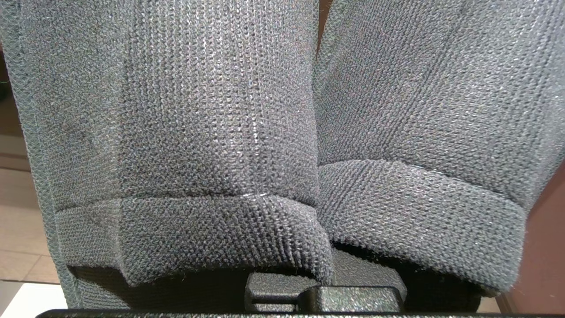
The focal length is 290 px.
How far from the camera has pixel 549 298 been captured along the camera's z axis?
0.611 metres

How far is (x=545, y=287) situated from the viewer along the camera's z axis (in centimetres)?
62.2

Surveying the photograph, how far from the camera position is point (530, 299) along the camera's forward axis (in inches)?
25.78

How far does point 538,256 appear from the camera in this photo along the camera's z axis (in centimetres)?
64.6

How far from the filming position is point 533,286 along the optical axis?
0.648 m

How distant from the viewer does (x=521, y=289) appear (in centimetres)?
68.1

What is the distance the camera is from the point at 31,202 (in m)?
0.818
